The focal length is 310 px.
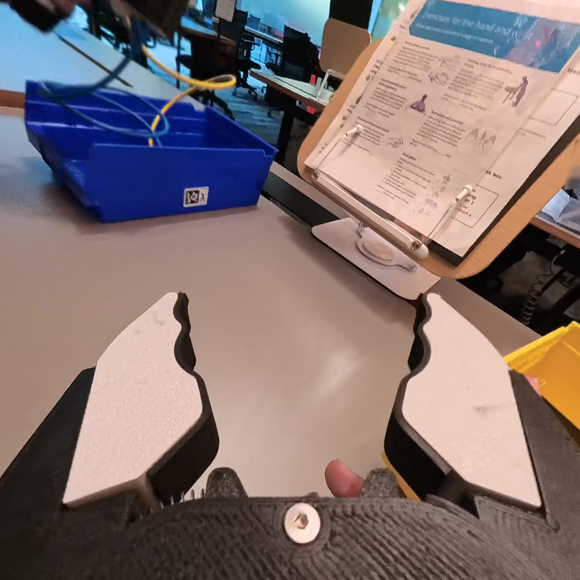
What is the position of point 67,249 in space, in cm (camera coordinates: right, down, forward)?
(-25.2, -4.4, 36.4)

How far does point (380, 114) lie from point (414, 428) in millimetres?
488

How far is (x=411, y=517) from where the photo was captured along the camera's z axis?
0.156 feet

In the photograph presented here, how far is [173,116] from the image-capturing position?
0.593 m

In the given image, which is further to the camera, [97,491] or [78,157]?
[78,157]

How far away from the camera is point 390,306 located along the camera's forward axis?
452 millimetres

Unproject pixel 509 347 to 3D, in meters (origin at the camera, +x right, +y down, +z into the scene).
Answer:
(0.338, 0.091, 0.454)

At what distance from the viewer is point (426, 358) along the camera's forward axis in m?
0.086

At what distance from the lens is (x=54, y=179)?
0.468 m

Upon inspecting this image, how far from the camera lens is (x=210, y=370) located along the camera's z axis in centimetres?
28.8

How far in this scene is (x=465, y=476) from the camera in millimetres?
57

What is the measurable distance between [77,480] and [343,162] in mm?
480

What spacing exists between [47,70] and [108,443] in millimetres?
1039

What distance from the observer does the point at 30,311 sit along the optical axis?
0.288m

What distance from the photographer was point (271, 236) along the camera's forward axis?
0.518 meters

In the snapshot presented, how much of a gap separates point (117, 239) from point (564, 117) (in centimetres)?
53.6

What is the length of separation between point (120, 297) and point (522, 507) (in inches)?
13.93

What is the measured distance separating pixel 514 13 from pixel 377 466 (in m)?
0.538

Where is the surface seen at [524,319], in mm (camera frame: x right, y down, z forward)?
(1143, 147, 1441)
